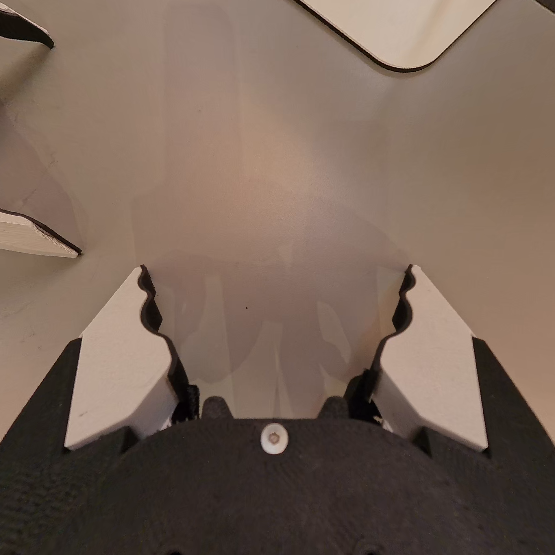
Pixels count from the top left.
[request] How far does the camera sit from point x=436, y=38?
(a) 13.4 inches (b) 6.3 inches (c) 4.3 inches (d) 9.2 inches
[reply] (b)
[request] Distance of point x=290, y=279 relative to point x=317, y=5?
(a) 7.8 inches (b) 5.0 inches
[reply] (a)
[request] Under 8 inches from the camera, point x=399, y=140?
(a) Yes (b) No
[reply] (a)
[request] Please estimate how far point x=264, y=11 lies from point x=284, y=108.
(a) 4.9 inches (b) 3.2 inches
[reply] (b)
